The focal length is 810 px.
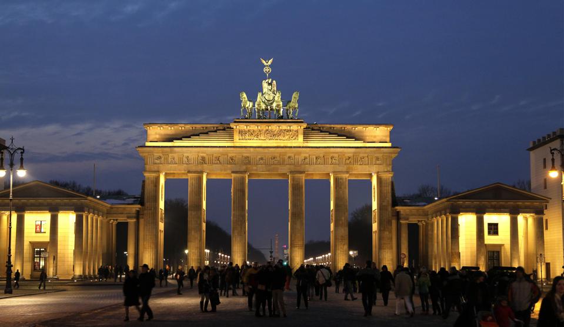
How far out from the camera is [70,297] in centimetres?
4656

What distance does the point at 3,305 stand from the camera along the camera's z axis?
37.8 m

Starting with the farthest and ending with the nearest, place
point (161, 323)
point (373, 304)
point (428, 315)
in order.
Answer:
1. point (373, 304)
2. point (428, 315)
3. point (161, 323)

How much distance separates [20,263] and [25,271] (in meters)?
4.78

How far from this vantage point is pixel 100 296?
48.6 meters

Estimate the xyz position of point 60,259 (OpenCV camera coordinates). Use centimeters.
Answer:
(-2096, 906, 7700)

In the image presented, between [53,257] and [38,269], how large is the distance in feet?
16.1

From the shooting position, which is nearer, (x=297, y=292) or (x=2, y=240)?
(x=297, y=292)

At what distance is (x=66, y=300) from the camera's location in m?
43.0

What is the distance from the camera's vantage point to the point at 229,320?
28.8m

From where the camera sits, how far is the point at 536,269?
76188 mm

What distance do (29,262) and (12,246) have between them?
8.78 ft

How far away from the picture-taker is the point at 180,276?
51.3 m

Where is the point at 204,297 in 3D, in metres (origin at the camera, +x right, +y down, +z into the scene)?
(-3.28, 5.69, 34.53)

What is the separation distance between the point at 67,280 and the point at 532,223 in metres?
44.5

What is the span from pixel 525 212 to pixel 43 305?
5280 centimetres

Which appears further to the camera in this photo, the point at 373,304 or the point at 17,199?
the point at 17,199

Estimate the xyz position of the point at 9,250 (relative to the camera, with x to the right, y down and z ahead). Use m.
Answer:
(-17.19, 5.51, 51.28)

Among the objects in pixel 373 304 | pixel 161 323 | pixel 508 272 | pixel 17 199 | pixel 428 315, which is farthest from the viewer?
pixel 17 199

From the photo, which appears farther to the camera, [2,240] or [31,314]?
[2,240]

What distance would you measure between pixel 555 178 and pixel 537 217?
430 cm

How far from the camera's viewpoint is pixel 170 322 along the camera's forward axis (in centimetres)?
2841

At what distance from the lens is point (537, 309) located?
37.8 metres
